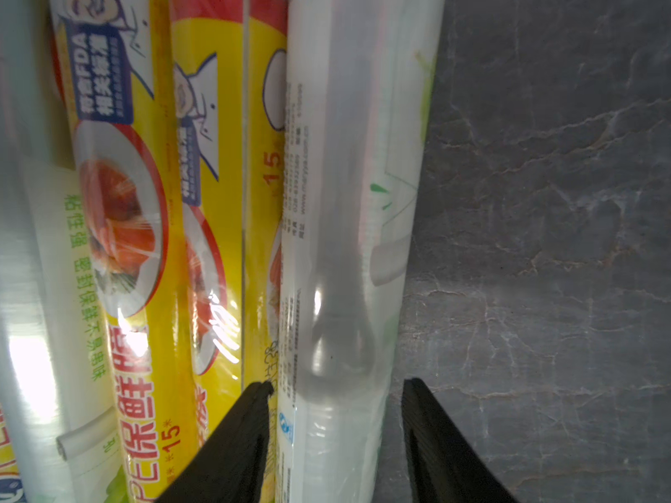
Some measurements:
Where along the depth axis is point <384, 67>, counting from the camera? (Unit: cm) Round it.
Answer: ~8 cm
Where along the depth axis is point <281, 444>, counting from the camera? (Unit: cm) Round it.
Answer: ~12 cm
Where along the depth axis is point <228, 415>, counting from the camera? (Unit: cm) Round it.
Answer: ~8 cm
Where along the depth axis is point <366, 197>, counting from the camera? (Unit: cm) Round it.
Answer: ~9 cm
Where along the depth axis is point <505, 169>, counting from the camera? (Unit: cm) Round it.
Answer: ~12 cm
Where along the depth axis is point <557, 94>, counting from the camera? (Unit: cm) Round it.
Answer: ~11 cm
